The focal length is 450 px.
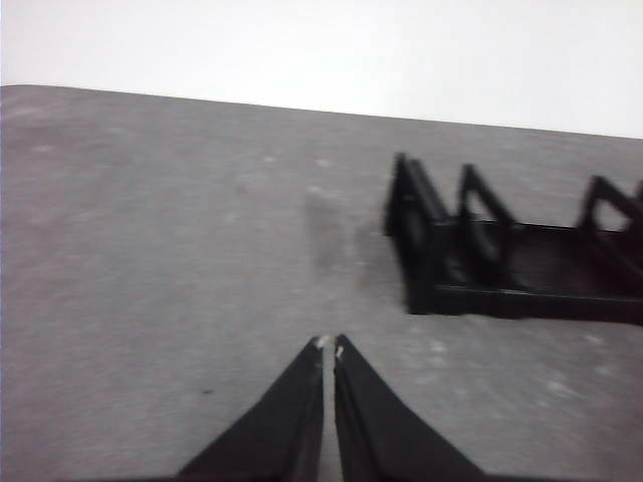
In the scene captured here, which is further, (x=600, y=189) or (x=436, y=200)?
(x=600, y=189)

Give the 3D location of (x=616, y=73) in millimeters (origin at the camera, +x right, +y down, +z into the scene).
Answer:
(458, -268, 731)

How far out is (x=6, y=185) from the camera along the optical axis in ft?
1.38

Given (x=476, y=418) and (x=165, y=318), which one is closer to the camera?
(x=476, y=418)

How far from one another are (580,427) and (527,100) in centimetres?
60.8

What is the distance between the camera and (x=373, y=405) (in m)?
0.09

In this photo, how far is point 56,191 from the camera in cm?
42.0

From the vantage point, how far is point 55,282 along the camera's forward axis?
31.8cm

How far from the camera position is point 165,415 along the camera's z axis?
9.55 inches

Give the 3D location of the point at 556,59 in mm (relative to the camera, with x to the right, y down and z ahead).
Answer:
(352, -283, 711)

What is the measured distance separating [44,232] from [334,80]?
475mm

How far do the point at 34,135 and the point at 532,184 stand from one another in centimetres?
59.3

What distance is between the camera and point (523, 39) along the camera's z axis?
69.1 centimetres

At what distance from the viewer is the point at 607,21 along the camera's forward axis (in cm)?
68.6

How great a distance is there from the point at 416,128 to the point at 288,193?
32.2cm

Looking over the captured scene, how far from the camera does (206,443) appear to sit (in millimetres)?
232

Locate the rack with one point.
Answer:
[512,252]
